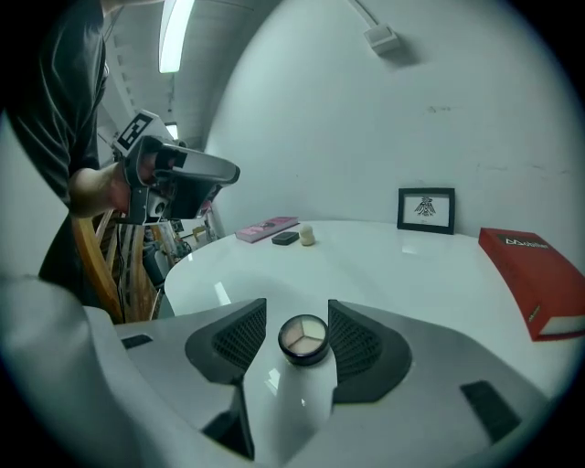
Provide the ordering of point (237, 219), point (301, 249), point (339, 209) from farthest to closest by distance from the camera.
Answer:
point (237, 219) → point (339, 209) → point (301, 249)

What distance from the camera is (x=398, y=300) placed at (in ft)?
0.457

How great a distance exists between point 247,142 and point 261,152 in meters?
0.250

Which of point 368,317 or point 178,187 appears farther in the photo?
point 178,187

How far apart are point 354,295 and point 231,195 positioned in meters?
1.703

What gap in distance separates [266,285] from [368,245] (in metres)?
0.237

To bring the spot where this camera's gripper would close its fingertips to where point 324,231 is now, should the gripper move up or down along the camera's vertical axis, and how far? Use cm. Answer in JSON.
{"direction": "up", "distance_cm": 5.9}

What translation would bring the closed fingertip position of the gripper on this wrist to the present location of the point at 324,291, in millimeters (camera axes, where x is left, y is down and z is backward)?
(-55, 32, -86)

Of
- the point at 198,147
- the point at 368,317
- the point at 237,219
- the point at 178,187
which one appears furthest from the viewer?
the point at 198,147

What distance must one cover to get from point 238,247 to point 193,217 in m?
0.297

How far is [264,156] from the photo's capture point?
81.2 cm

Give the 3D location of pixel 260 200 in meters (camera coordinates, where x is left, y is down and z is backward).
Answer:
(0.238, -0.252, -1.024)

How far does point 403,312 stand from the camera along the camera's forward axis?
0.122 meters

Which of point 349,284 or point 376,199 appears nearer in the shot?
point 349,284

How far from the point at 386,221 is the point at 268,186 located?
72.7 cm

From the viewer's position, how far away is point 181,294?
23.7 centimetres

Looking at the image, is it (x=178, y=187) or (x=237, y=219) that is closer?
(x=178, y=187)

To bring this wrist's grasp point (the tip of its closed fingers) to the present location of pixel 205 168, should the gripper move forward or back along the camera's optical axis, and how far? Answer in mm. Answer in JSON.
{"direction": "forward", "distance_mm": 31}

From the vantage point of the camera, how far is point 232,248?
0.467 m

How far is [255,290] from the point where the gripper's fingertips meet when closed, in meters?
0.139

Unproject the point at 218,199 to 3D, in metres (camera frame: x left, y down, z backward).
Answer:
(1.332, -0.610, -2.273)

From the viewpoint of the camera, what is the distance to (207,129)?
1.821 m

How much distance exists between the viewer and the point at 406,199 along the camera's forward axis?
312 mm

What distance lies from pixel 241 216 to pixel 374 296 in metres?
1.535

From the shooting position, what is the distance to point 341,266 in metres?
0.242

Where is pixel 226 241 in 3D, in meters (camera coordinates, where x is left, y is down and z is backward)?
(0.289, 0.036, -0.572)

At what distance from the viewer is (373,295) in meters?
0.160
